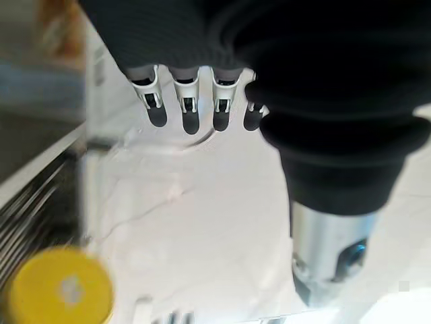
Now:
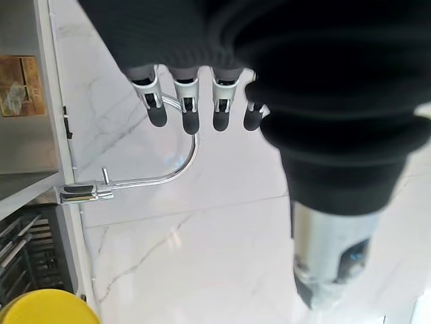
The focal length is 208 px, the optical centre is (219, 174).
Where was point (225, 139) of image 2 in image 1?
hidden
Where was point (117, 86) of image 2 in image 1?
hidden
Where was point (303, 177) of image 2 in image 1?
on the gripper
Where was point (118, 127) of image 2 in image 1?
hidden
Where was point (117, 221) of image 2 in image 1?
[128, 174]
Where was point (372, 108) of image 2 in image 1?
on the gripper
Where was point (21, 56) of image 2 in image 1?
out of view
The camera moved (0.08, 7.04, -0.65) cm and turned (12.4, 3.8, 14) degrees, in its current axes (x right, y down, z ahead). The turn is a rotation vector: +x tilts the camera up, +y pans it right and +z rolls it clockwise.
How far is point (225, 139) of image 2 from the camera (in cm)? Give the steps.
Match in image 1: hidden, so can't triangulate
Estimated depth ≈ 66.9 cm
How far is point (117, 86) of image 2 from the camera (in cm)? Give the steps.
Match in image 1: hidden, so can't triangulate
Estimated depth ≈ 54.0 cm
